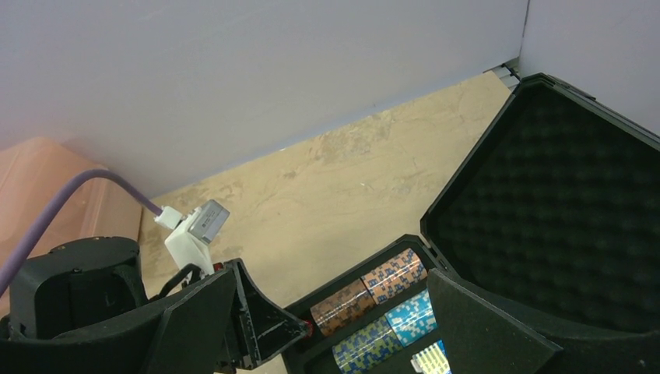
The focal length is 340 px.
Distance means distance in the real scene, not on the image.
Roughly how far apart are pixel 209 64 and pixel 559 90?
447 millimetres

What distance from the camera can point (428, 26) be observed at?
533 millimetres

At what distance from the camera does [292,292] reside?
47.7cm

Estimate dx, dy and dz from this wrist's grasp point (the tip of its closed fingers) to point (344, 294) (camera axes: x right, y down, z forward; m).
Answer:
(0.012, 0.081, 0.238)

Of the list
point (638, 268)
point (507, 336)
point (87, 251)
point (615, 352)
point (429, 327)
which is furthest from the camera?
point (429, 327)

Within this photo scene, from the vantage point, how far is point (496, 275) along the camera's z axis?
0.351m

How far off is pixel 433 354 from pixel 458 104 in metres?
0.415

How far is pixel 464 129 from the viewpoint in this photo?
0.547 meters

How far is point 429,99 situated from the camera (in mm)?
606

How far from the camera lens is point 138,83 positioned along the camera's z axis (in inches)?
19.52

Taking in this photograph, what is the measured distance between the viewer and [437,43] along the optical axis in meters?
0.558

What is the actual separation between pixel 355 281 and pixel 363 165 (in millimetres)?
228

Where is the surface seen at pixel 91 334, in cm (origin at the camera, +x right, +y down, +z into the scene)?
(-5.2, 3.0, 7.1)

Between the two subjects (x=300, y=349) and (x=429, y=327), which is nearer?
(x=429, y=327)

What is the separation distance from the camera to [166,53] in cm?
47.4

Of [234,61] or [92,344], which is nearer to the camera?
[92,344]

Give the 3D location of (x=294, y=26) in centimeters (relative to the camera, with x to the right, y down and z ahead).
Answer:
(-6.0, -23.9, 48.7)

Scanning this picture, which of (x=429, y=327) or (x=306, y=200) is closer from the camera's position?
(x=429, y=327)

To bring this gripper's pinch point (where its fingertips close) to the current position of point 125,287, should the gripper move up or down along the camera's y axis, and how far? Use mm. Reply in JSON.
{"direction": "down", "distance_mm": 30}

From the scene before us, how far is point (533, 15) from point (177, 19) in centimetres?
54.2

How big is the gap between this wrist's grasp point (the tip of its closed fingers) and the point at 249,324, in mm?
199

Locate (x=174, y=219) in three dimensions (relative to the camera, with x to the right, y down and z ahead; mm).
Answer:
(-157, 27, 328)

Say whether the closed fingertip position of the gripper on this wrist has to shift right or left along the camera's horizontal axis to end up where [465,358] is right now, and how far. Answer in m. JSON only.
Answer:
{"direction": "right", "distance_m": 0.043}

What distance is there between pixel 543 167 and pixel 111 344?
0.346 metres

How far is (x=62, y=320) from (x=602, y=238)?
1.313 ft

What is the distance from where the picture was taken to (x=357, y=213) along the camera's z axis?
1.697 feet

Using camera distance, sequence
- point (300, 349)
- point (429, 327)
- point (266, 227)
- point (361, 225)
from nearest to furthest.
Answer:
1. point (429, 327)
2. point (300, 349)
3. point (361, 225)
4. point (266, 227)
